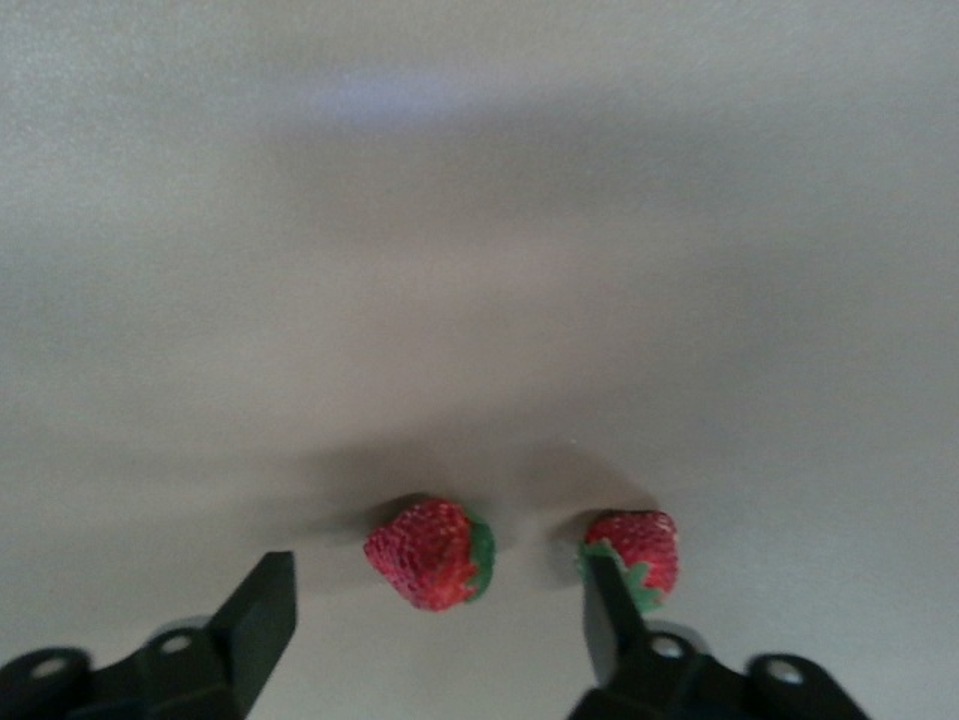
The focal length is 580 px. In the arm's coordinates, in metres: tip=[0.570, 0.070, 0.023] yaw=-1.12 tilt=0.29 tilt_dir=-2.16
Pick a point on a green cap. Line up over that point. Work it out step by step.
Green cap: pixel (483, 557)
Going straight down, the gripper lands at: (445, 573)
Offset right in the image: about 0.012 m
Offset up in the image: about 0.000 m
Image right, in the arm's axes = (cos(yaw), sin(yaw)) = (cos(-1.12), sin(-1.12)) = (0.436, -0.900)
Image up, in the arm's axes = (-sin(yaw), cos(yaw)) = (0.900, 0.436)
Move = offset right * image right + offset up * image up = 0.012 * (0.436, -0.900) + 0.000 * (0.900, 0.436) = (0.005, -0.011) m
Target = tip + move = (0.570, 0.070) + (0.005, -0.011) = (0.575, 0.059) m
Distance to move = sqrt(0.005^2 + (-0.011)^2) = 0.012 m
Lined up to begin with (within 0.02 m)? 0.012 < 0.02, so yes
